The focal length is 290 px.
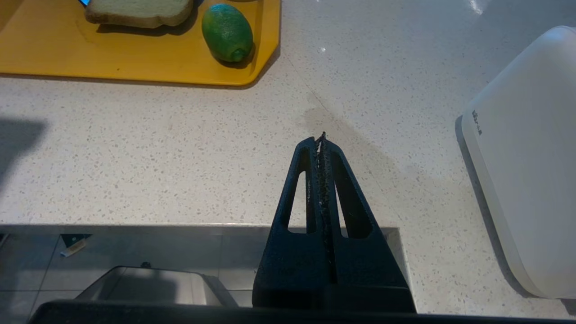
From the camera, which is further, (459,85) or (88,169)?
(459,85)

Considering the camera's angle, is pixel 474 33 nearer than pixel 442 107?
No

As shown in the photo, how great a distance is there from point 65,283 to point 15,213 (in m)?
0.903

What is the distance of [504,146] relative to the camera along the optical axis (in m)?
0.272

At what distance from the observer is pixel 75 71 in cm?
35.9

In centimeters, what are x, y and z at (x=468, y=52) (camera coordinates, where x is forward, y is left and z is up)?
(39.3, -24.5, 15.1)

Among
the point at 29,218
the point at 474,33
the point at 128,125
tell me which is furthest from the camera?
the point at 474,33

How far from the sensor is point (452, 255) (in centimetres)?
27.3

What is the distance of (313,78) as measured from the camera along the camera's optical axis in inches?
14.41

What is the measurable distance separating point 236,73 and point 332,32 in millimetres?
148

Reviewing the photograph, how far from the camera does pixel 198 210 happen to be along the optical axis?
28.6 cm

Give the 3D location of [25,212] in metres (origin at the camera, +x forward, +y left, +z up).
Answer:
(0.279, 0.257, -0.048)

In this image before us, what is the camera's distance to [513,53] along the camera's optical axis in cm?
39.5

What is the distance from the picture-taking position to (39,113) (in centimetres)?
33.1

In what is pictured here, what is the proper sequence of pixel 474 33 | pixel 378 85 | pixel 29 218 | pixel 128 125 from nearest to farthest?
pixel 29 218, pixel 128 125, pixel 378 85, pixel 474 33

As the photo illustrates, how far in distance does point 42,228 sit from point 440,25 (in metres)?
0.547

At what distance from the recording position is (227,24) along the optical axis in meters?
0.345

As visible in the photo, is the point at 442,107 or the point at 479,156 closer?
the point at 479,156

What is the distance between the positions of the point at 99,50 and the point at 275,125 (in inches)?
10.62

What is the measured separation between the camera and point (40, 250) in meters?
0.996

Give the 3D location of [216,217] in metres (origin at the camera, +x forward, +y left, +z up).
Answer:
(0.284, 0.072, -0.053)

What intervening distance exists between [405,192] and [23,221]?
0.378 m

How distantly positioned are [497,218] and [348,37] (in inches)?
11.17
